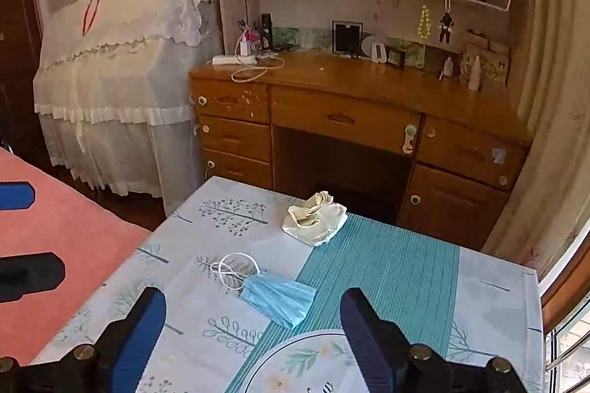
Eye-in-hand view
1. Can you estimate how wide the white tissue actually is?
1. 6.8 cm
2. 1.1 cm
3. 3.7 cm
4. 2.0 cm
1
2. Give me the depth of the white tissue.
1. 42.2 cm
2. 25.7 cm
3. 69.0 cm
1
